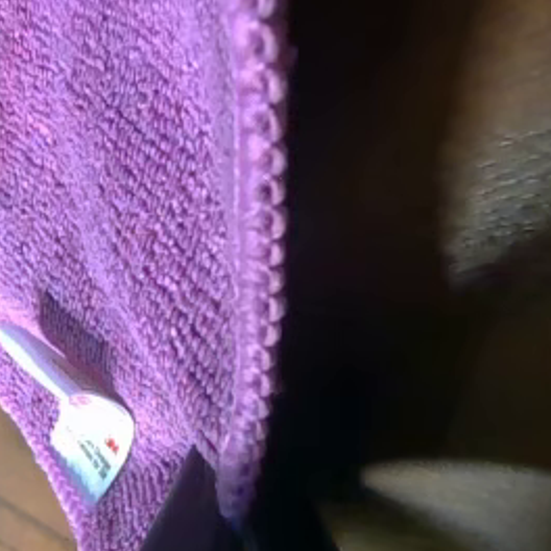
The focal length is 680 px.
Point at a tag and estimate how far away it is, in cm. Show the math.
Location: (94, 424)
Opposite edges: (33, 335), (117, 472)
Size in pixels = √((117 − 33)² + (472 − 335)²) = 161 px
Actual size ≈ 3.1 cm
Distance from the camera = focal length × actual size / size in pixels = 680 × 3.1 / 161 = 13.1 cm
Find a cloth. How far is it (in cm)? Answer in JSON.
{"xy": [19, 11], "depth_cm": 10.6}
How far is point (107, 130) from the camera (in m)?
0.096
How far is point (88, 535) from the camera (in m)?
0.133
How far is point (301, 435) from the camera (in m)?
0.088
